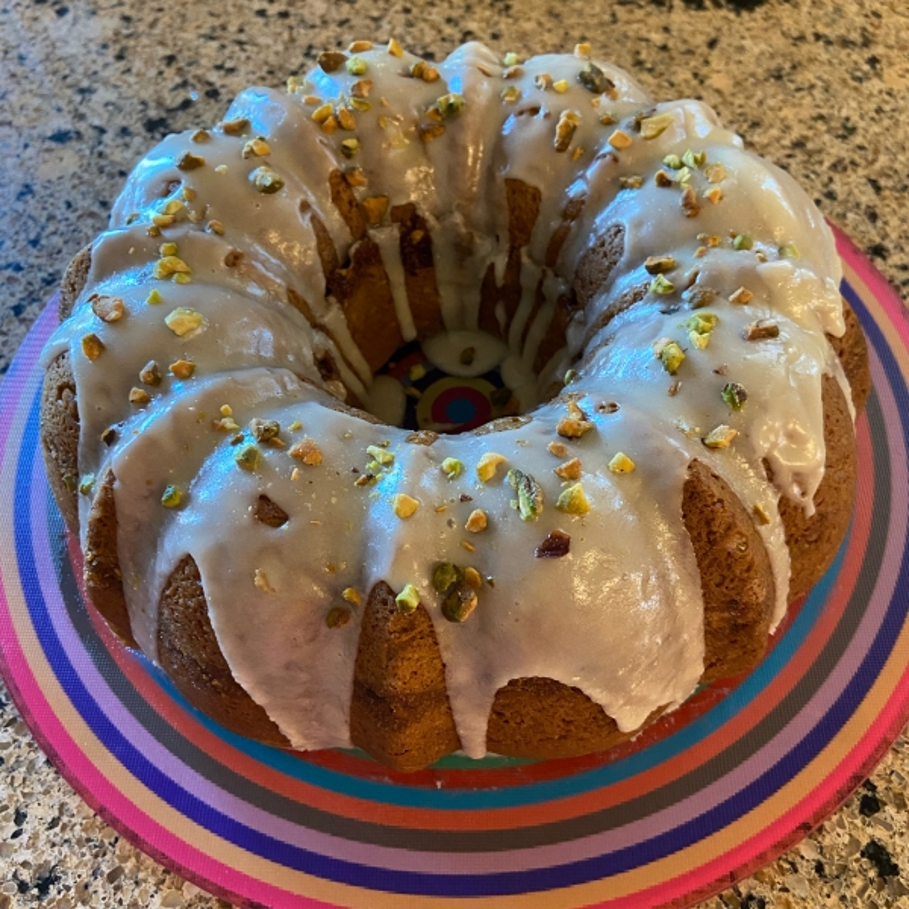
[request] Find the depth of the bundt cake. A rough figure will do.
[reply] about 15 inches
[request] Is the surface at <382, 270> more than 36 inches from where the picture was taken? Return a boolean.
[reply] false
[request] Would the surface at <458, 258> be more than 46 inches from the camera in this shot? Return a boolean.
[reply] false
[request] Depth to the surface at <194, 223>, please. A rough figure will do.
[reply] about 17 inches
[request] Judge whether the surface at <434, 228> lies more than 9 inches away from the camera. Return a boolean.
[reply] true
